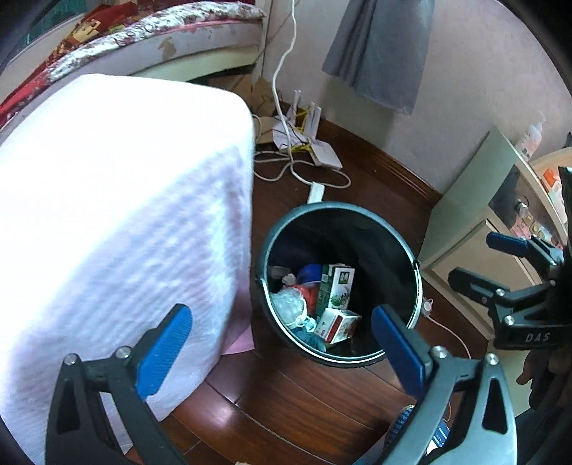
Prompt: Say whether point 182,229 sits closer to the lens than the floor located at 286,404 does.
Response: yep

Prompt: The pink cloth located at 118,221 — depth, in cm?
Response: about 6.9cm

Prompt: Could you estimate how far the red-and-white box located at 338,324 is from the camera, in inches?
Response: about 12.8in

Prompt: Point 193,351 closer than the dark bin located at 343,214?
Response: yep

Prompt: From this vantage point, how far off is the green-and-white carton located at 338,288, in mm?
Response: about 405mm

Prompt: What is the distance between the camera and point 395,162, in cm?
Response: about 73.6cm

